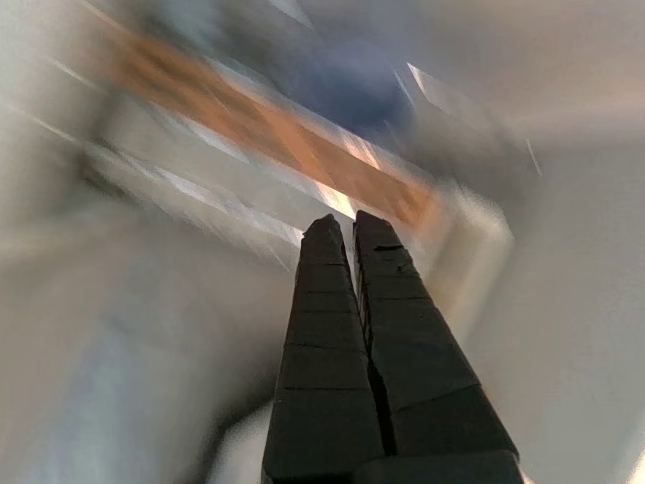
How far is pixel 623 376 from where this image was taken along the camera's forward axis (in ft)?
1.13

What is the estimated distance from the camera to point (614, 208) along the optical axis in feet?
1.36

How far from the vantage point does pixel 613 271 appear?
387mm

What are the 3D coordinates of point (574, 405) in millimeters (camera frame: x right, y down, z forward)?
(195, 127, 367)

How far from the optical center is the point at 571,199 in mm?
460

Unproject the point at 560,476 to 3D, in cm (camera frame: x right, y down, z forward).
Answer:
(17.9, 17.6, 35.3)

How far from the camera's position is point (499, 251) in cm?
50.4

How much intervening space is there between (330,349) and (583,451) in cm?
34.8

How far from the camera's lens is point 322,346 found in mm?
86

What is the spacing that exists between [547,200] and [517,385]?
0.19 m

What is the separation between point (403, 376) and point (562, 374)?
37.1 centimetres

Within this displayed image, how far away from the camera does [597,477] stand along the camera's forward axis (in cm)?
32.9

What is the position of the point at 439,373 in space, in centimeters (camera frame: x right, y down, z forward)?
(1.9, 2.1, 7.7)

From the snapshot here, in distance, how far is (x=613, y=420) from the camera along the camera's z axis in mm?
336
